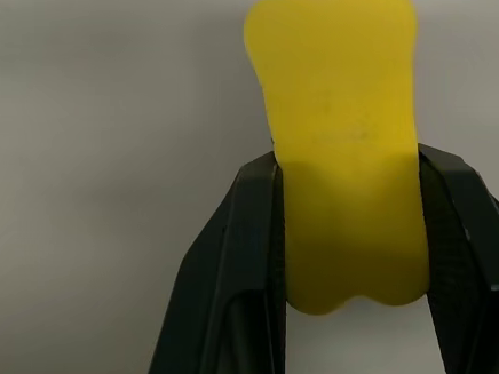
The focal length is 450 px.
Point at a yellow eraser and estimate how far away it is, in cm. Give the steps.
Position in the image: (329, 55)
Edge pixels: (276, 156), (416, 140)
Apparent span = sqrt((416 - 276)^2 + (156 - 140)^2) = 141 px
Actual span ≈ 2.7 cm
Depth = focal length * actual span / apparent span = 450 * 2.7 / 141 = 8.6 cm
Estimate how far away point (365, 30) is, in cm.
9.0
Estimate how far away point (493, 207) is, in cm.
7.0
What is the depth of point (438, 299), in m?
0.08
